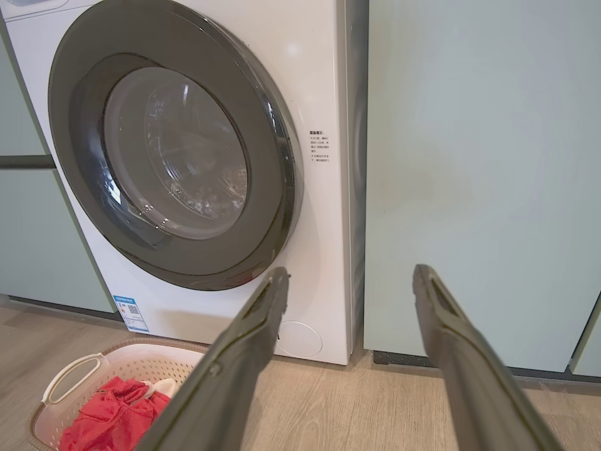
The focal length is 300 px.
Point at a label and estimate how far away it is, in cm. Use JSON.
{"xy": [318, 139], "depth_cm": 46.8}
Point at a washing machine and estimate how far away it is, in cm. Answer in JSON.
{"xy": [199, 94], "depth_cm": 47.8}
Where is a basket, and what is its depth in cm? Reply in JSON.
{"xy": [146, 359], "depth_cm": 59.9}
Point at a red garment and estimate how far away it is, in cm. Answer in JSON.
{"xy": [115, 418], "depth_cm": 46.0}
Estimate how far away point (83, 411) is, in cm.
47.0
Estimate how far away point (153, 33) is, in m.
0.419
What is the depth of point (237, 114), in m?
0.454
